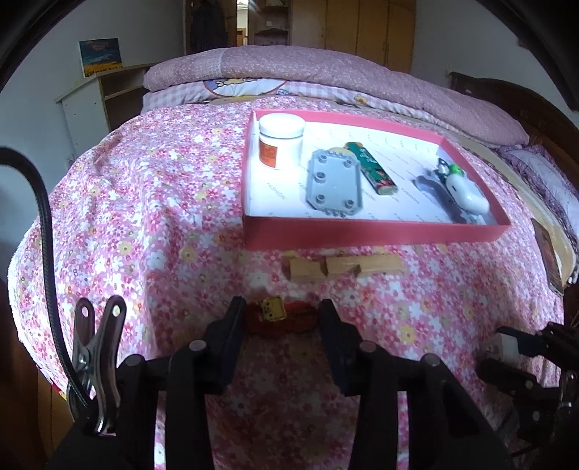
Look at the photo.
shallower of the surface at (174, 242) and the surface at (288, 329): the surface at (288, 329)
the surface at (400, 313) depth from viewpoint: 12 cm
the surface at (243, 201)-to-surface at (408, 169) depth gap: 9 cm
camera-to-surface at (407, 88) distance: 57 cm
the surface at (438, 177) distance from viewpoint: 19 cm
the surface at (174, 242) to the surface at (288, 329) straight line: 9 cm
true distance the surface at (400, 313) to the surface at (408, 169): 18 cm
